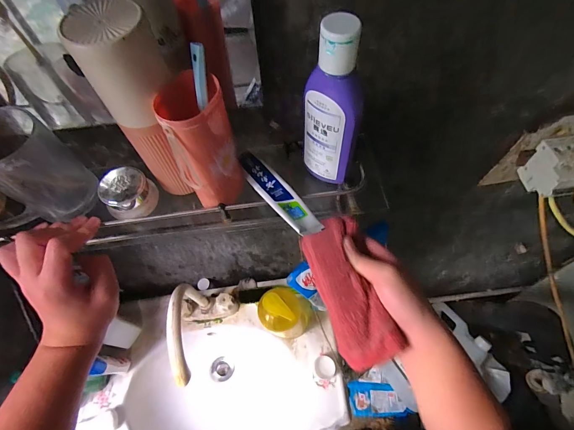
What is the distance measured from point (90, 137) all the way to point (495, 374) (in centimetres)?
144.5

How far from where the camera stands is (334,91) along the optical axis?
290 mm

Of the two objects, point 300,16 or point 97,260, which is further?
point 97,260

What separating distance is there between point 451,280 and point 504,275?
8.23 inches

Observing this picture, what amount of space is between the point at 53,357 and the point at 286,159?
0.35 metres

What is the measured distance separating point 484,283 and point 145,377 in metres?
1.13

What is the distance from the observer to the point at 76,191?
382 millimetres

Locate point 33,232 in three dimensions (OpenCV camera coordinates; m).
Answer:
(-0.251, 0.018, 0.317)

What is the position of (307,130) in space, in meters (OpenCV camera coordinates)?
(0.022, -0.093, 0.351)

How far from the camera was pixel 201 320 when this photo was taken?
76.3 cm

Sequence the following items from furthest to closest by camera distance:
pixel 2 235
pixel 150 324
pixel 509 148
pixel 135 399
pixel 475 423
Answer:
pixel 150 324, pixel 135 399, pixel 509 148, pixel 2 235, pixel 475 423

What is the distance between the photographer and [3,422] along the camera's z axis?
0.30m

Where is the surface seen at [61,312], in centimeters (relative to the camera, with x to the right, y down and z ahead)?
(-22.5, 9.8, 32.1)

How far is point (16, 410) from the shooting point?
1.008 feet

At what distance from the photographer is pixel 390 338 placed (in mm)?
338

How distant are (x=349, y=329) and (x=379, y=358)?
4.2 cm

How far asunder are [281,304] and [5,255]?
0.35m

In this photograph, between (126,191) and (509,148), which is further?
(509,148)

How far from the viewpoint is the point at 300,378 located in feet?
2.39

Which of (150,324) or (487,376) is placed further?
(487,376)

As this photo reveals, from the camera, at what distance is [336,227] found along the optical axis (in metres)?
0.39

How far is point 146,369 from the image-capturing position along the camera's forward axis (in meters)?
0.74

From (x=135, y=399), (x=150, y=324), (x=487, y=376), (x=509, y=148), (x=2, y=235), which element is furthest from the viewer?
(x=487, y=376)
